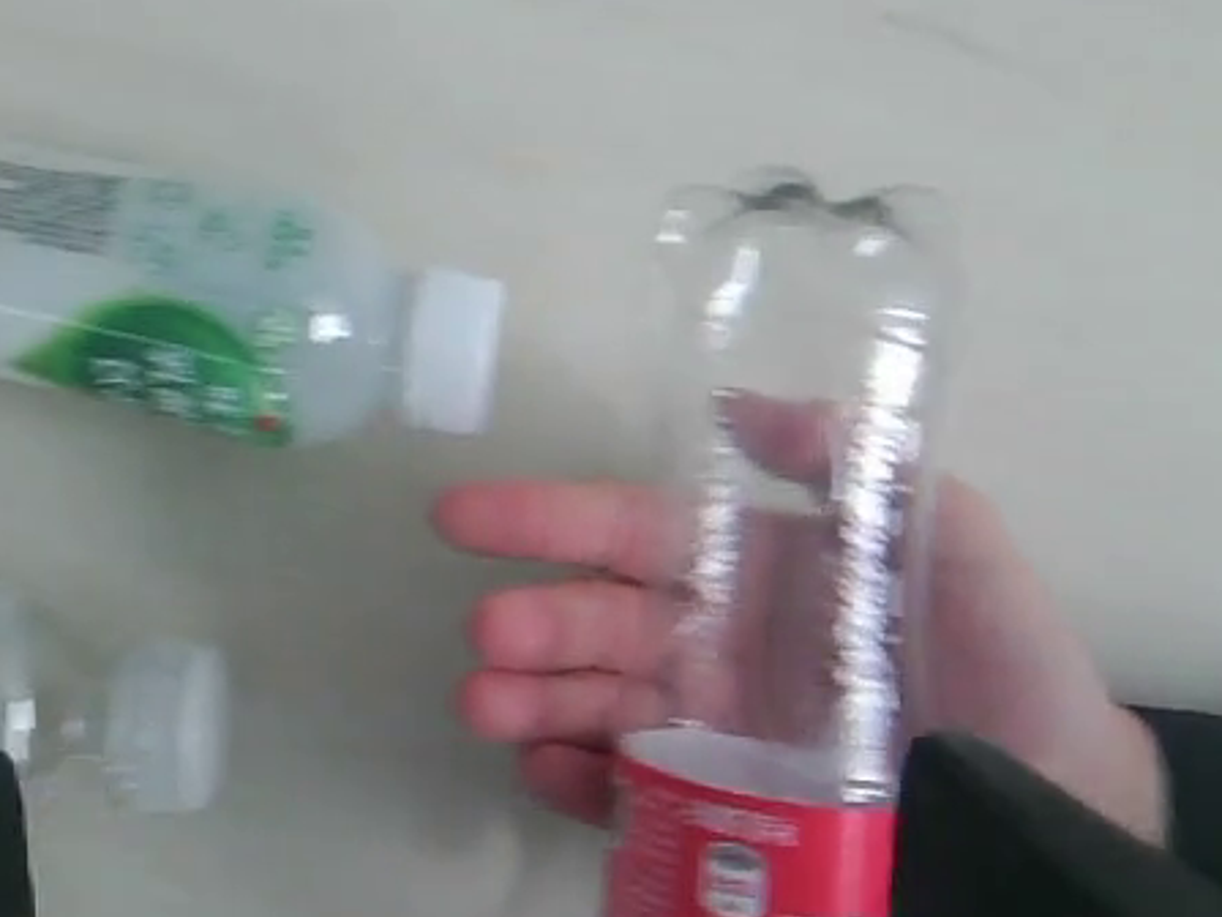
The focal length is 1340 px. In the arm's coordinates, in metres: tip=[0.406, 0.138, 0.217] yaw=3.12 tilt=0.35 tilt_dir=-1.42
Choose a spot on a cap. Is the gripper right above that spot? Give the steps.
Cap: at (459, 307)
Where the gripper would land: (485, 632)
Error right in the picture ~ -0.009 m
Error up in the picture ~ 0.070 m
Picture right, in the arm's axes = (cos(yaw), sin(yaw)) = (cos(3.12), sin(3.12)) = (-1.000, 0.022)
Picture up, in the arm's axes = (-sin(yaw), cos(yaw)) = (-0.022, -1.000)
Move = error right * picture right + error up * picture up = -0.009 * (-1.000, 0.022) + 0.070 * (-0.022, -1.000) = (0.007, -0.070) m
Goal = tip + move = (0.406, 0.138) + (0.007, -0.070) = (0.413, 0.068) m
Length of the move = sqrt(0.007**2 + (-0.070)**2) = 0.070 m
Lined up (within 0.02 m)? 0.070 >= 0.02, so no
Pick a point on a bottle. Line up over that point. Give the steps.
Bottle: at (246, 315)
Where the gripper would land: (485, 632)
Error right in the picture ~ -0.053 m
Error up in the picture ~ 0.064 m
Picture right, in the arm's axes = (cos(yaw), sin(yaw)) = (cos(3.12), sin(3.12)) = (-1.000, 0.022)
Picture up, in the arm's axes = (-sin(yaw), cos(yaw)) = (-0.022, -1.000)
Move = error right * picture right + error up * picture up = -0.053 * (-1.000, 0.022) + 0.064 * (-0.022, -1.000) = (0.052, -0.065) m
Goal = tip + move = (0.406, 0.138) + (0.052, -0.065) = (0.458, 0.073) m
Length of the move = sqrt(0.052**2 + (-0.065)**2) = 0.083 m
Lined up before moving (within 0.02 m)? 0.083 >= 0.02, so no
